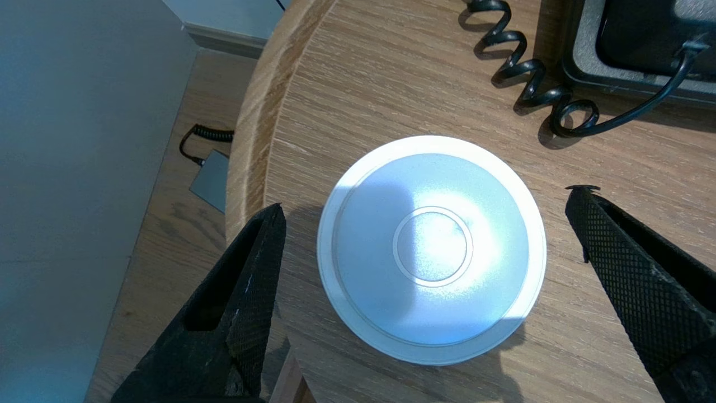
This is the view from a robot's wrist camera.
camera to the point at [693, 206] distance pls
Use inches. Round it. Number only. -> 6
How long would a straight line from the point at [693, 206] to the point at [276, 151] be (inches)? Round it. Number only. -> 8
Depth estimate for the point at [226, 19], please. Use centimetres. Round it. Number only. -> 66
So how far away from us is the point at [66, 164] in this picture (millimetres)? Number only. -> 573
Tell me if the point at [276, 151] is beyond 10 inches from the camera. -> Nope.
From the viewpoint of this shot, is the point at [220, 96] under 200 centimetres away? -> Yep.
